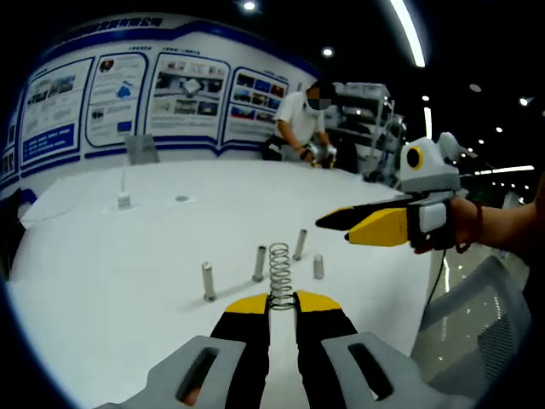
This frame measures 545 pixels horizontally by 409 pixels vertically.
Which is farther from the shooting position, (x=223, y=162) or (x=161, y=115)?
(x=161, y=115)

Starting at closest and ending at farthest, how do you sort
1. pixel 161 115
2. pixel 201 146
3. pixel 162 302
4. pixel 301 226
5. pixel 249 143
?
pixel 162 302, pixel 301 226, pixel 161 115, pixel 201 146, pixel 249 143

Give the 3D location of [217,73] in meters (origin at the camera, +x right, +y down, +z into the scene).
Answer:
(-0.731, -1.666, 1.681)

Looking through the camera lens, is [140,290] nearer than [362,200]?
Yes

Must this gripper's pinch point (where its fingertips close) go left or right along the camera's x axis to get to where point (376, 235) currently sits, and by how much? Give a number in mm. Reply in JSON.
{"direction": "right", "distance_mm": 71}

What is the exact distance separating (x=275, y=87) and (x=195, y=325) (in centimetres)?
290.6

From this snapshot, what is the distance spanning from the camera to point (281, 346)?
0.520 ft

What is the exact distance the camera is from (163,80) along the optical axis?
1319 millimetres

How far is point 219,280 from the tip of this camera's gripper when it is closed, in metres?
0.16

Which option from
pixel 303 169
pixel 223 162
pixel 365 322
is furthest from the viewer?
pixel 303 169

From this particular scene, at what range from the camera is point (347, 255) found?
35.3 centimetres

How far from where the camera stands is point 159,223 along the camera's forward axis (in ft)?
1.10

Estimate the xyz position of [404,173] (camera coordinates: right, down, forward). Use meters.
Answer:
(0.161, -0.045, 0.183)

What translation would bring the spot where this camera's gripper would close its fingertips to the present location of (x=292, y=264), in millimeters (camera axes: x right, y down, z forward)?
(24, 39, 187)

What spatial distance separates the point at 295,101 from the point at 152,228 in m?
1.48

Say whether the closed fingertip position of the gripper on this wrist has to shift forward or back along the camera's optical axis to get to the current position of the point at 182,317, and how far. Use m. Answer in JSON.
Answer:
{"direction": "forward", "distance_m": 0.050}

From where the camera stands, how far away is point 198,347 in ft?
0.16

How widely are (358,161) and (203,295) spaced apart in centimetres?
245.8

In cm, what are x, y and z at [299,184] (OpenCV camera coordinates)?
(10.6, -11.3, 83.5)

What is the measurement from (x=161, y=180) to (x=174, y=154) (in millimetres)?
1592

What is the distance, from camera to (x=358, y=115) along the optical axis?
3.25 metres

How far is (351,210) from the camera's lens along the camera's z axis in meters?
0.19

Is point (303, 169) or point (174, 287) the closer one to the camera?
point (174, 287)

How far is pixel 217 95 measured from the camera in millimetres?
1845

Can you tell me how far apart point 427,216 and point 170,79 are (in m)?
2.32

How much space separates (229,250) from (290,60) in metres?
3.13

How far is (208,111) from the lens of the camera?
187.4 centimetres
